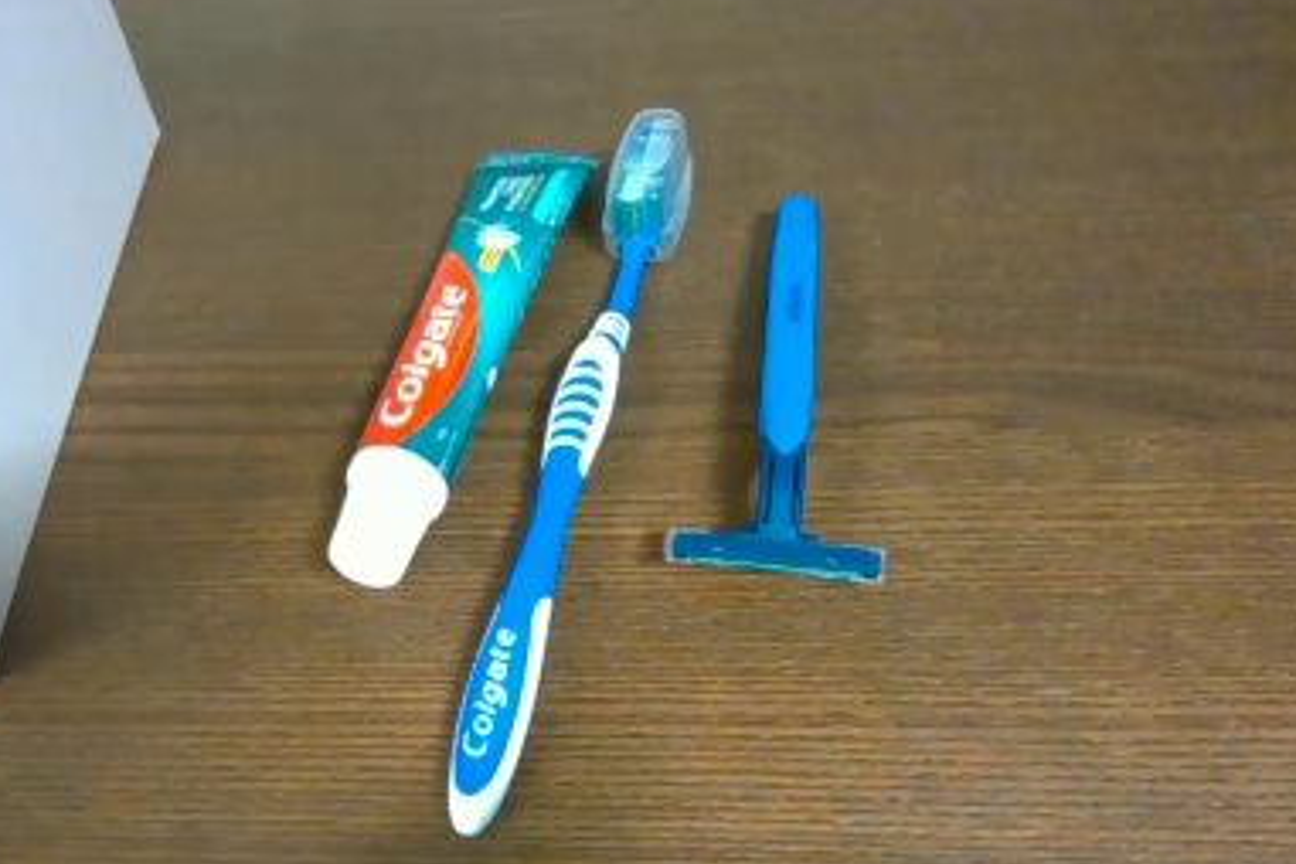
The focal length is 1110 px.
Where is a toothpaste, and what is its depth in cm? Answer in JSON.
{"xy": [525, 181], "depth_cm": 29.0}
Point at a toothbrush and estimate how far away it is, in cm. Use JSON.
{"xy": [648, 181], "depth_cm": 27.0}
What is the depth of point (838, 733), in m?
0.208
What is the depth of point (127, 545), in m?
0.249
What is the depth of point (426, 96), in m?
0.334
